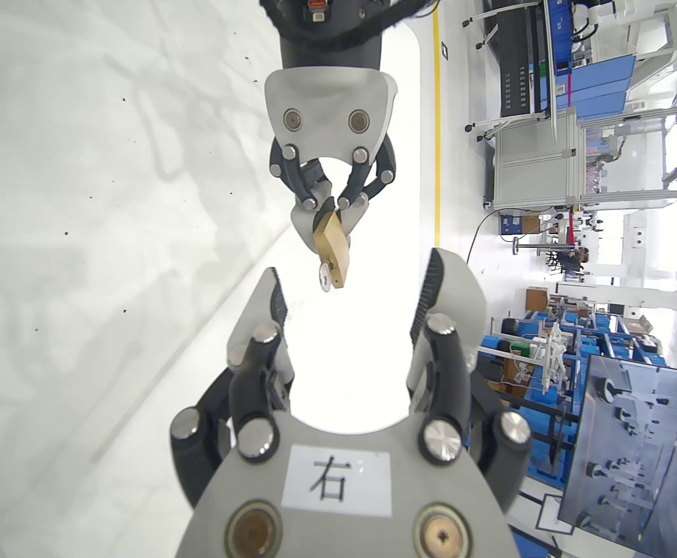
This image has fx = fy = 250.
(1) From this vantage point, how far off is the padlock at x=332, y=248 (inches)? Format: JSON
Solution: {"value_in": 6.8}
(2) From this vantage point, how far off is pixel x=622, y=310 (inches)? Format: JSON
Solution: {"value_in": 207.0}
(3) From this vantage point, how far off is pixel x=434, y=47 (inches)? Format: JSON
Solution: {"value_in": 76.3}
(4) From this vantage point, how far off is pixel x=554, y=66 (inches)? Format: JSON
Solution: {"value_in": 76.8}
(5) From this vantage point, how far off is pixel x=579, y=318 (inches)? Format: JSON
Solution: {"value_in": 201.8}
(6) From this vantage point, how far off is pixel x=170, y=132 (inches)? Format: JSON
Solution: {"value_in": 8.5}
